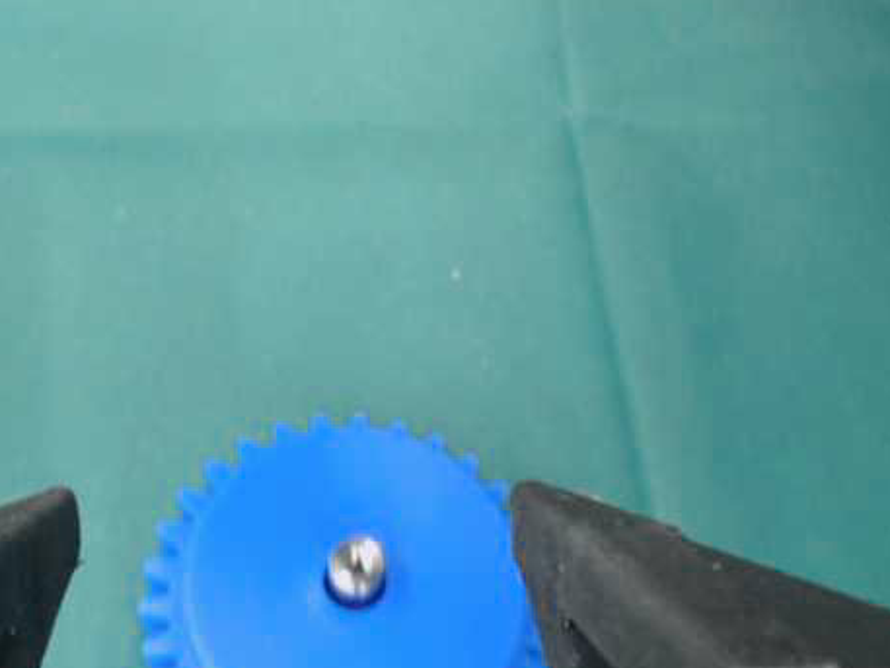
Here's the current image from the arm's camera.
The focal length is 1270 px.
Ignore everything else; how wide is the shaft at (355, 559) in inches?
0.5
